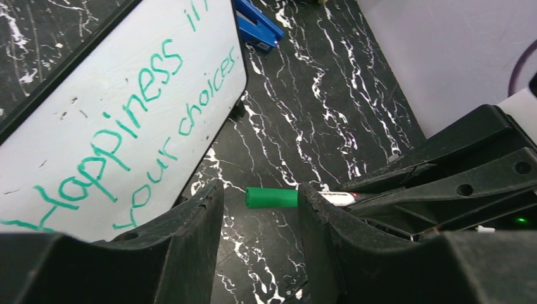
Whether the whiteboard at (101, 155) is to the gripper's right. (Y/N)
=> N
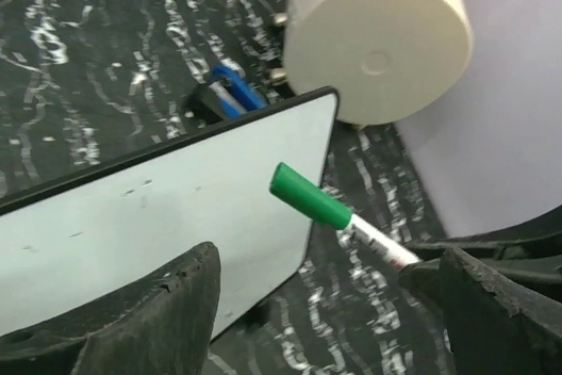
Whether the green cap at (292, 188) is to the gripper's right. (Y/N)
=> N
